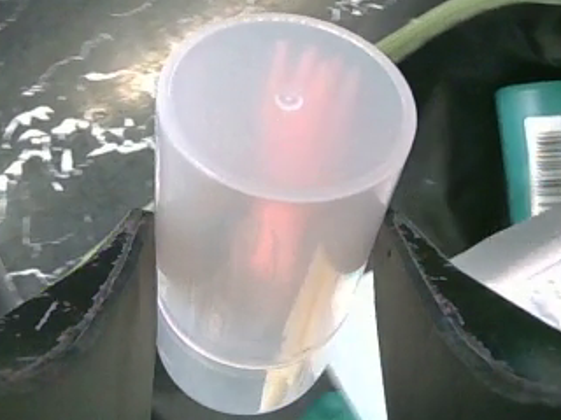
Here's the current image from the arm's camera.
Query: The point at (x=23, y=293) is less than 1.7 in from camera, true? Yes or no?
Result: No
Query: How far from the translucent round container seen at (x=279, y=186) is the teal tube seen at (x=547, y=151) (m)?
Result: About 0.193 m, straight-line.
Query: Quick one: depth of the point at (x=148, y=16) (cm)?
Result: About 37.6 cm from the camera.
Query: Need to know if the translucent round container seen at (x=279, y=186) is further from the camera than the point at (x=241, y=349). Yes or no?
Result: No
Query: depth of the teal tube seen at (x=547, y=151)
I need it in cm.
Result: I'd say 27.3 cm.
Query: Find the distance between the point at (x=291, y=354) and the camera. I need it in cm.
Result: The depth is 15.5 cm.
